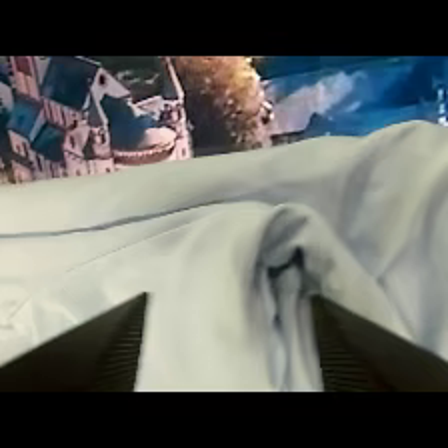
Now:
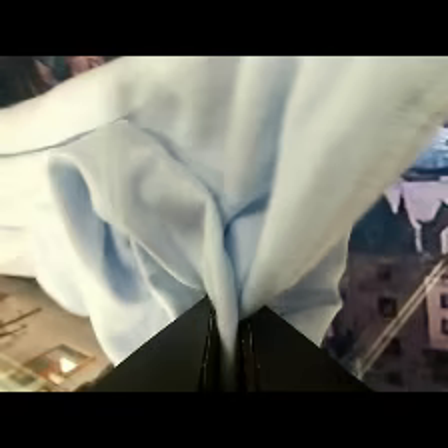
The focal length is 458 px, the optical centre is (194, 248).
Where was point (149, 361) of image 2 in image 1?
on the gripper
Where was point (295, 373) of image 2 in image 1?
on the gripper
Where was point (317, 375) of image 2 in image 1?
on the gripper
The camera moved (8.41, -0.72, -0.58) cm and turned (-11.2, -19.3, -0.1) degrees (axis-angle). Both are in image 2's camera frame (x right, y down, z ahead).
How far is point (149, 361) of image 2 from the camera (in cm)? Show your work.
Same point in image 1: it moves with the camera, so can't triangulate
Estimated depth ~ 11.6 cm
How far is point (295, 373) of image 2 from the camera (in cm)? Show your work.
Same point in image 1: it moves with the camera, so can't triangulate
Estimated depth ~ 11.0 cm
